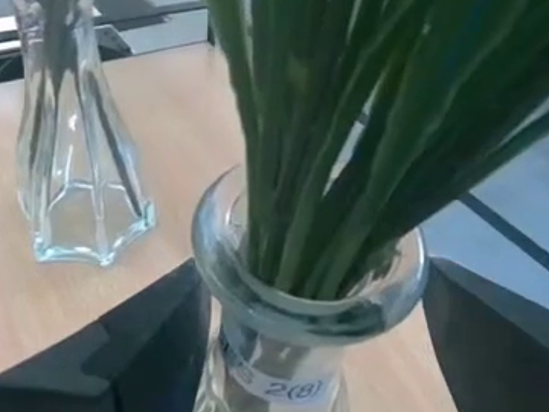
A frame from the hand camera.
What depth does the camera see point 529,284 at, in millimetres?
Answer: around 1673 millimetres
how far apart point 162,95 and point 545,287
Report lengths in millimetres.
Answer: around 1713 millimetres
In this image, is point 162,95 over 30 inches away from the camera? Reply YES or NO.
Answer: NO
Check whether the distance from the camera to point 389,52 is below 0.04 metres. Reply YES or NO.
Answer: NO
